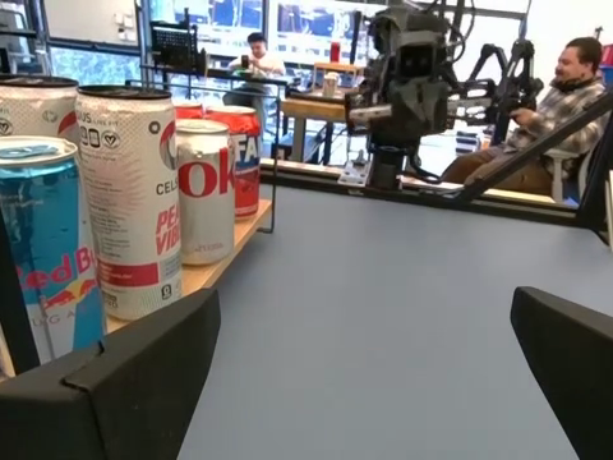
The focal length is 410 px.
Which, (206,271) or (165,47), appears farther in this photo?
(165,47)

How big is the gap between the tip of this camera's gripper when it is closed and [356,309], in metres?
0.324

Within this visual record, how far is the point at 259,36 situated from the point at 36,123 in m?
3.776

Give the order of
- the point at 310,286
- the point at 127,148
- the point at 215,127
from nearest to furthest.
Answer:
the point at 127,148 → the point at 215,127 → the point at 310,286

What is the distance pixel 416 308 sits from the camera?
0.435 m

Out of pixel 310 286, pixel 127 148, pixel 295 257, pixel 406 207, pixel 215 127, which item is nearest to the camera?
pixel 127 148

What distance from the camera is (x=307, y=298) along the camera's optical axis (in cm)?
43.8

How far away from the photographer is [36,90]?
256 millimetres

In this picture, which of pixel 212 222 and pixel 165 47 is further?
pixel 165 47

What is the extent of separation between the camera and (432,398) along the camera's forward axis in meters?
0.316

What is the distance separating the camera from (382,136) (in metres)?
0.718

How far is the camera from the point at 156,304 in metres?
0.299

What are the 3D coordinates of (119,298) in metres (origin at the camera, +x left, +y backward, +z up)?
(0.129, -0.291, -0.047)

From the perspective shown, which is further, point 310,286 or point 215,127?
point 310,286

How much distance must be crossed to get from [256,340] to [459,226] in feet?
1.445

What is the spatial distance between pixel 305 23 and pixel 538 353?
3.920 metres

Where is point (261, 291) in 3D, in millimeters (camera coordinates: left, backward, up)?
(48, -442, -66)

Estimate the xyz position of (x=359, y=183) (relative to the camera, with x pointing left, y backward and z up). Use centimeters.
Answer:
(-10.2, -79.0, 8.9)

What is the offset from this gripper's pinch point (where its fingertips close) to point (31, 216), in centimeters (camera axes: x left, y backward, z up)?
(14.1, -8.5, 2.6)

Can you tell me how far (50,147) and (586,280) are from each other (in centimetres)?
60.4

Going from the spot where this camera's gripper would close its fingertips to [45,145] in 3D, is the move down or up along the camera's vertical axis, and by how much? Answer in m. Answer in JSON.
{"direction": "up", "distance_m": 0.064}

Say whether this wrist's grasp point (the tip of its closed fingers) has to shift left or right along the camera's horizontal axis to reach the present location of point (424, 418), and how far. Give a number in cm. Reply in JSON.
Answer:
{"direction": "right", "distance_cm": 7.1}

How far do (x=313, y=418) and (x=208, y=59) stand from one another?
4.428 meters

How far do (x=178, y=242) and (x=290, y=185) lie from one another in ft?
1.659

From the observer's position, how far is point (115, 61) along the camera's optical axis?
15.931ft

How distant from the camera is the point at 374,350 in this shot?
367 millimetres

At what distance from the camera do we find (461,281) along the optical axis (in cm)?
49.8
